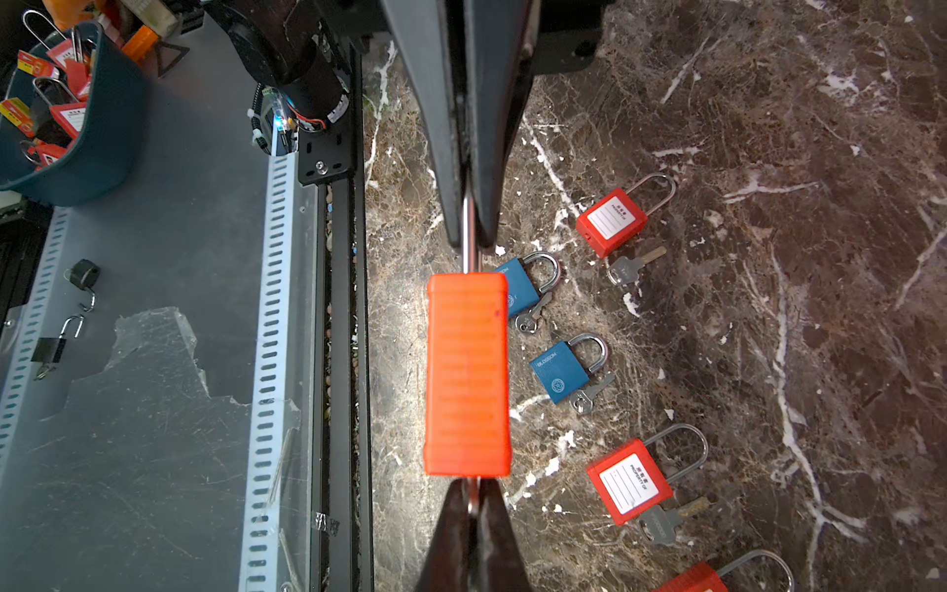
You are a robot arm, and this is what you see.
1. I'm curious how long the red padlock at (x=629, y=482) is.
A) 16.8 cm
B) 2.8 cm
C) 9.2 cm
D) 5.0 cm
C
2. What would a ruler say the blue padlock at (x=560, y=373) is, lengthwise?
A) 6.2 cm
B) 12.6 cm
A
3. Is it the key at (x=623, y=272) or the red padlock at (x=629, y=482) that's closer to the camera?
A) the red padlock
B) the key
A
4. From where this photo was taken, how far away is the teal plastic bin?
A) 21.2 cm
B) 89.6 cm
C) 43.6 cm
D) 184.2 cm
C
